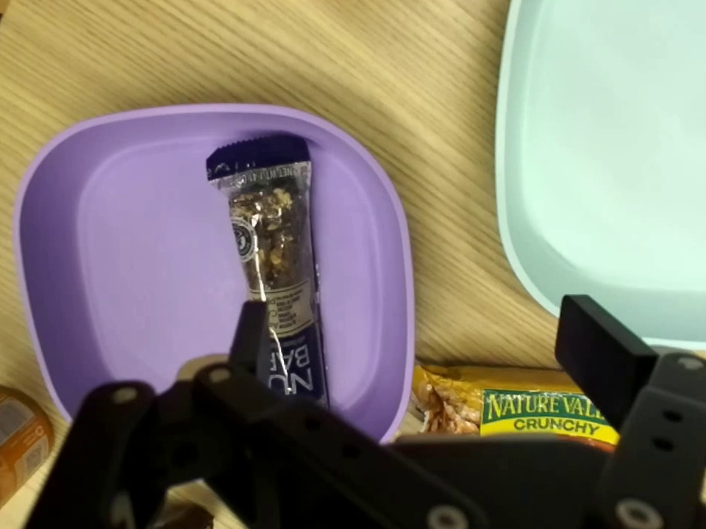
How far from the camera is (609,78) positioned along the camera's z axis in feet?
0.741

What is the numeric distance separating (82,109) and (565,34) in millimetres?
217

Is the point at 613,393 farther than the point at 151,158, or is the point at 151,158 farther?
the point at 151,158

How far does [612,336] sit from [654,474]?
0.059 metres

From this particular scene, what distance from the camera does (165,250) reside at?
264 mm

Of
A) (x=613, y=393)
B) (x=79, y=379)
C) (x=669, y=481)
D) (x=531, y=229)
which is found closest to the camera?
(x=669, y=481)

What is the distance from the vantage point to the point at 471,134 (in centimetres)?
23.9

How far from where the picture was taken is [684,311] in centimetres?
24.2

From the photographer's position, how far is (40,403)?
0.302 m

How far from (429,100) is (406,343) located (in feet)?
0.351

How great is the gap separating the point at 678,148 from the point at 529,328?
0.099 m

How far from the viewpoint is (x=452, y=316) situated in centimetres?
26.5

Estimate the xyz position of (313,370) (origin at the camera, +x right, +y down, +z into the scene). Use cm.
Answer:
(-1.9, 5.1, 25.7)

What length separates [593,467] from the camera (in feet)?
0.296

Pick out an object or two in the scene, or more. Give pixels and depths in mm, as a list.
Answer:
- purple plate [146, 258]: 266 mm
- nut bar [275, 242]: 233 mm
- pale turquoise plate [503, 184]: 214 mm
- Nature Valley granola bar [521, 405]: 250 mm

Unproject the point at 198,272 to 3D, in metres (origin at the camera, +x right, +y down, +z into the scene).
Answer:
(-0.078, 0.004, 0.266)

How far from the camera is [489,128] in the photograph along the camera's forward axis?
237mm

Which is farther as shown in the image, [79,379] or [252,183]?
[79,379]
